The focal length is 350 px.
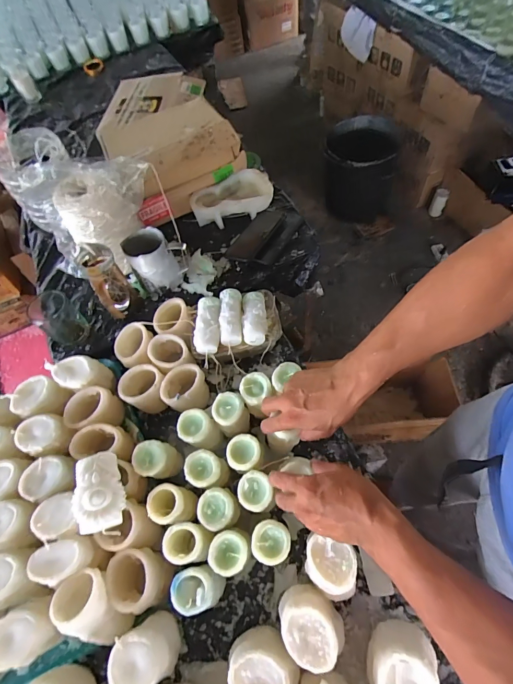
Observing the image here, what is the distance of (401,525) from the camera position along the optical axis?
0.367m

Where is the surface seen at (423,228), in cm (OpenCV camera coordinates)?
(76.8, -52.1, 162.7)

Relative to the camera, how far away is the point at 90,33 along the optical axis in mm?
1179

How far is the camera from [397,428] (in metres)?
1.066

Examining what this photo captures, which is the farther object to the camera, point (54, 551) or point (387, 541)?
point (54, 551)

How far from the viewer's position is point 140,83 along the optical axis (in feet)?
3.223

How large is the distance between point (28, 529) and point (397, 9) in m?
1.930

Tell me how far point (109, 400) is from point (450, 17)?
1.618 m

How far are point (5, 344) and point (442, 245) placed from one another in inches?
76.05

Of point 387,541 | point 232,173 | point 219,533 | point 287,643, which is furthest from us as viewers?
point 232,173

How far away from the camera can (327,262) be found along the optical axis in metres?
1.617

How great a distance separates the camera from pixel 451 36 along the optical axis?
3.875ft

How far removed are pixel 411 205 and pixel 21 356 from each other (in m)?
1.890

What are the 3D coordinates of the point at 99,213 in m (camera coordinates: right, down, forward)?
(-0.280, -0.229, 0.631)

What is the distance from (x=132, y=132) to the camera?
0.862 m

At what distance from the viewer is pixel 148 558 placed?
0.497m

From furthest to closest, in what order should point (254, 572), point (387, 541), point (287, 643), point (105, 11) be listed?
point (105, 11)
point (254, 572)
point (287, 643)
point (387, 541)

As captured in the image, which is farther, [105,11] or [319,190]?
[319,190]

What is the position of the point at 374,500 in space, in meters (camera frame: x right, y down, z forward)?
(0.132, 0.177, 0.394)

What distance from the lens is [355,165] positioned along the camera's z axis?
1.449 m

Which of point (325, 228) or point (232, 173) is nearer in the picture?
point (232, 173)

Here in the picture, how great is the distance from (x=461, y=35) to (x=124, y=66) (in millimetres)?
1134

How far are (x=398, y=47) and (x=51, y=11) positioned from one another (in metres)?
1.283
